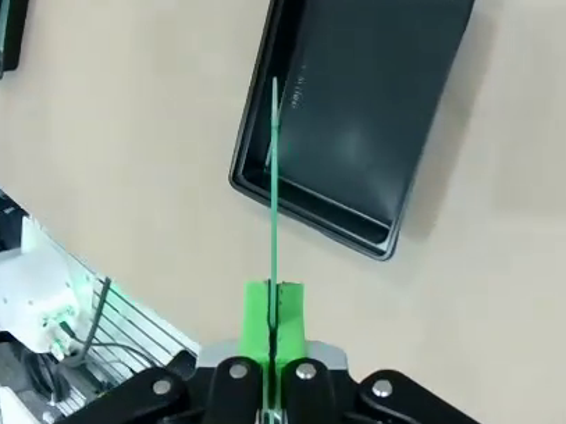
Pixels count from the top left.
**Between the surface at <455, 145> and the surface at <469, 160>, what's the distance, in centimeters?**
Roughly 1.4cm.

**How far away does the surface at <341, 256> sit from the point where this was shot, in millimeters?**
Roughly 372mm.

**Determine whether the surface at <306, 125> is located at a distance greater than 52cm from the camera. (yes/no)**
No.

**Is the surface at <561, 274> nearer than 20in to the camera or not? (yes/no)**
Yes.

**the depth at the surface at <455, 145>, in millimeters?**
Roughly 312mm.

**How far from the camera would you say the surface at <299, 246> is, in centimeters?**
Roughly 39.1cm.

